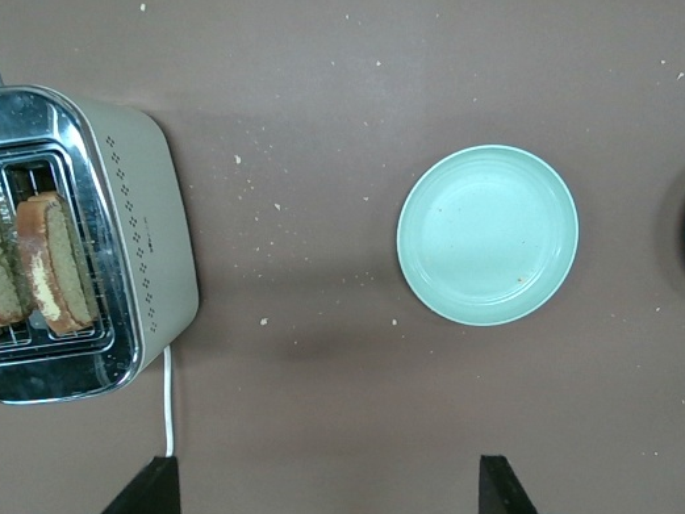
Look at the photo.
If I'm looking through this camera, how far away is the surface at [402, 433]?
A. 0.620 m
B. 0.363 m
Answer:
A
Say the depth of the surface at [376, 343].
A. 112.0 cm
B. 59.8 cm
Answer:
B
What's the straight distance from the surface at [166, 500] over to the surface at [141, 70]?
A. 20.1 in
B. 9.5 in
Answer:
A
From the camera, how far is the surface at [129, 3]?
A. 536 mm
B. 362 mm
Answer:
A
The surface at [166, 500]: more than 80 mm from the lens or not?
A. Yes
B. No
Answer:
A
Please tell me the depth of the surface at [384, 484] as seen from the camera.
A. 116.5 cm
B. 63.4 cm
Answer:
B
